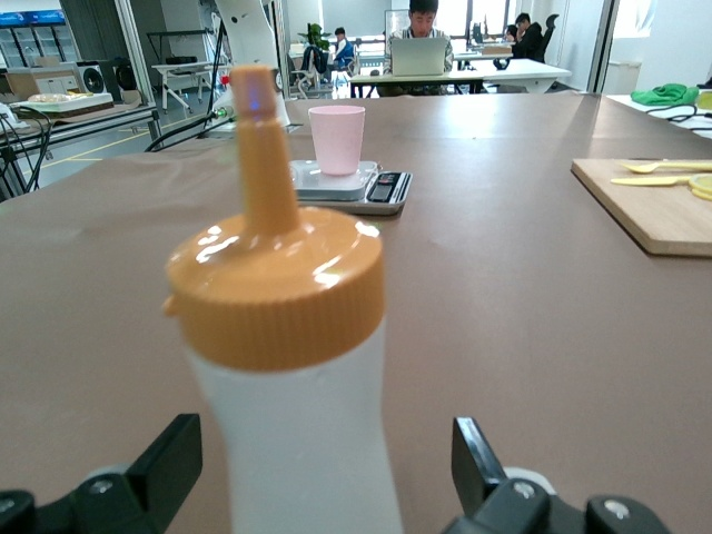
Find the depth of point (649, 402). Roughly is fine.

I'd say 26 cm.

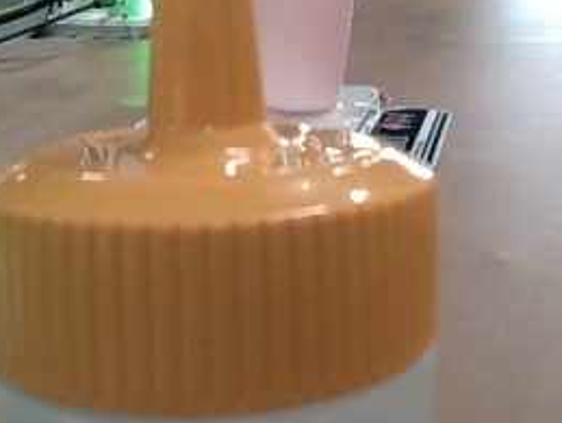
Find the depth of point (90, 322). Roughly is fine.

I'd say 7 cm.

